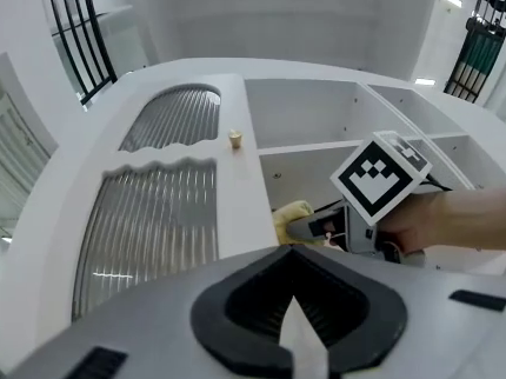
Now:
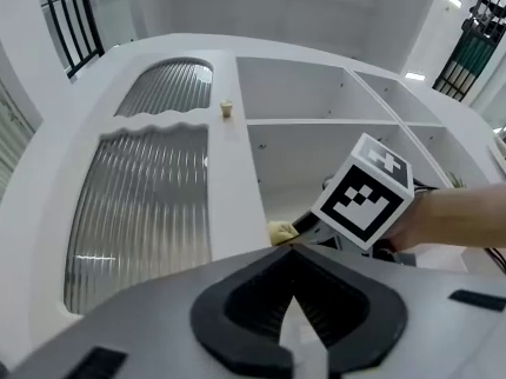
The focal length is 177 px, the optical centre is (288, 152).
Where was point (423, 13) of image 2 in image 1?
[425, 18]
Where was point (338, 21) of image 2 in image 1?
[343, 35]
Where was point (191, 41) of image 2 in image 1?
[200, 66]
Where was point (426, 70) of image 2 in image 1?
[435, 74]
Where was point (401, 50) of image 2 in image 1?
[408, 56]
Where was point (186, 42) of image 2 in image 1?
[196, 67]
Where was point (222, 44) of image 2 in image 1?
[231, 66]
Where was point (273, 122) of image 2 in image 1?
[288, 150]
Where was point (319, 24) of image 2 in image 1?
[324, 39]
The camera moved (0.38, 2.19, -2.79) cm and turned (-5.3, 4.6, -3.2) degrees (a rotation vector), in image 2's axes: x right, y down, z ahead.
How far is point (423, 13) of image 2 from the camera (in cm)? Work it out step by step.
Same point in image 1: (425, 18)
Lens distortion: too large to triangulate
Depth ≈ 276.7 cm
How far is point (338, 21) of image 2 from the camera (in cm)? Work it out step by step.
Same point in image 1: (343, 35)
Lens distortion: too large to triangulate
Depth ≈ 299.4 cm
